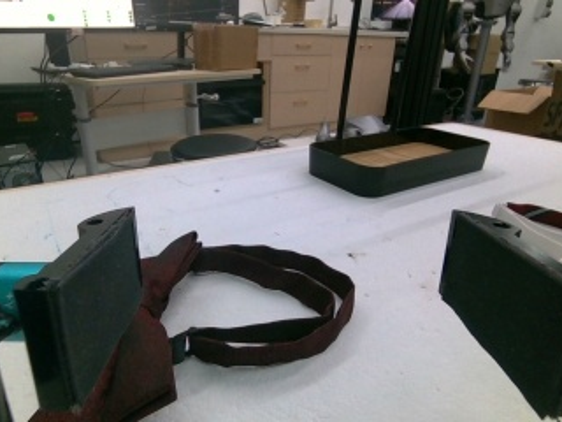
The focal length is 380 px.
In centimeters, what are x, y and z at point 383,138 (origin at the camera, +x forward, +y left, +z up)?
(48.4, -12.7, 9.1)

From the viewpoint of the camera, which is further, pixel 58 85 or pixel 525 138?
pixel 58 85

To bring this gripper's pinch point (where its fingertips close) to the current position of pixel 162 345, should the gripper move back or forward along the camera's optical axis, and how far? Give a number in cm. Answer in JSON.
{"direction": "forward", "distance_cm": 2.2}

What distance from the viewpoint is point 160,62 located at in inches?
66.51

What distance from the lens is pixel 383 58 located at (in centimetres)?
301.4

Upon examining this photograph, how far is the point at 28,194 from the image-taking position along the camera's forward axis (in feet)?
1.11

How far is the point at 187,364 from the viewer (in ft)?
0.55

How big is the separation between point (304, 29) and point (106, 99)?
4.618ft

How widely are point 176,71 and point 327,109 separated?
67.50 inches

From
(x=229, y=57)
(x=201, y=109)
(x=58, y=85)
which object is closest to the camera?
(x=229, y=57)

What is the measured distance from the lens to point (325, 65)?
2.89 m

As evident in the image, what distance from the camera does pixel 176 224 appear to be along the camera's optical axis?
0.30 metres

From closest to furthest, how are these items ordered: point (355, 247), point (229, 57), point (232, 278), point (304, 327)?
point (304, 327), point (232, 278), point (355, 247), point (229, 57)

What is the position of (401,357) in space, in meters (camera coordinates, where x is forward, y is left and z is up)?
(0.181, -0.055, -0.068)

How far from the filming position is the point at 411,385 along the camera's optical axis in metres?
0.17

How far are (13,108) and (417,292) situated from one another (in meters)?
2.50

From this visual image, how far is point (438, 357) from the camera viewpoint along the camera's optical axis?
18.2cm

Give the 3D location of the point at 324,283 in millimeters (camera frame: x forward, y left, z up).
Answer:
(217, -24, -41)

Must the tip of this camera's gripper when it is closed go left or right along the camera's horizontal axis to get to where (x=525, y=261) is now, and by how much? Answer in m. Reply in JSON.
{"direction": "right", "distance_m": 0.042}

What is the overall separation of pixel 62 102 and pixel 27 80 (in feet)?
1.90

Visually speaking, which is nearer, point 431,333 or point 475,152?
point 431,333

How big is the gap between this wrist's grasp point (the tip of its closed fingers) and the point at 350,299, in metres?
0.10

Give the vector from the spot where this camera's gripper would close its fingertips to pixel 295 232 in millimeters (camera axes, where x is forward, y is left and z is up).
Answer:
(176, -10, -9)

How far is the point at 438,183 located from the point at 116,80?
1.20 m

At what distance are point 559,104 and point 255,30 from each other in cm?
151.1

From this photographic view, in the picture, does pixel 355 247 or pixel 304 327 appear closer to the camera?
pixel 304 327

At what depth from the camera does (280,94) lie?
9.059 feet
